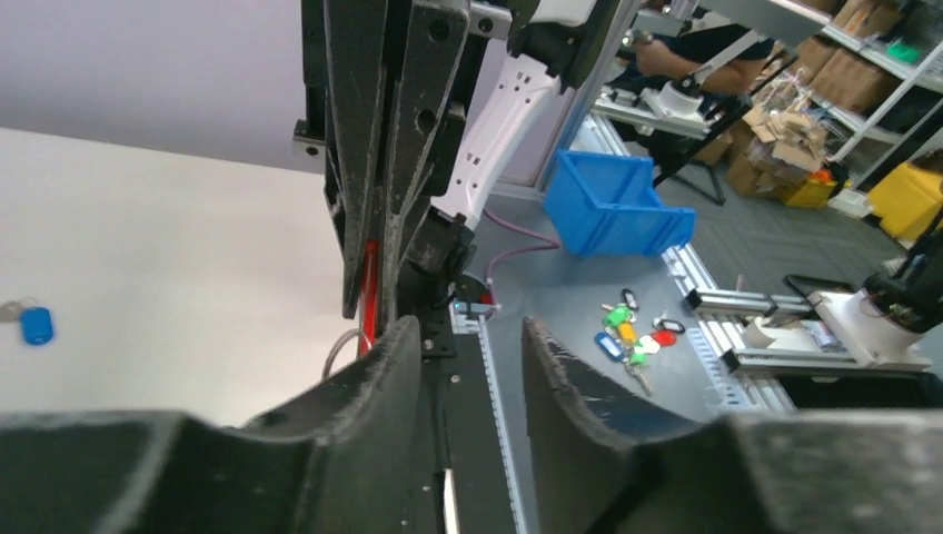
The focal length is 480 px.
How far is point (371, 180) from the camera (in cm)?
18.3
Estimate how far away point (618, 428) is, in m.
0.065
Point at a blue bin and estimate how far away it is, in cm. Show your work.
Location: (614, 221)
Edges: (545, 200), (696, 215)
Size in pixels = sqrt((696 - 545)**2 + (215 - 200)**2) = 152 px
Actual size ~ 25.0 cm
Depth = focal length * actual size / size in pixels = 480 * 25.0 / 152 = 78.9 cm
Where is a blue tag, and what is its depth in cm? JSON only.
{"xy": [37, 317], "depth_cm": 47.2}
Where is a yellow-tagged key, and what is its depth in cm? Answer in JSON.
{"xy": [626, 333], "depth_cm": 69.3}
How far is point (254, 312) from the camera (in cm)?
55.6
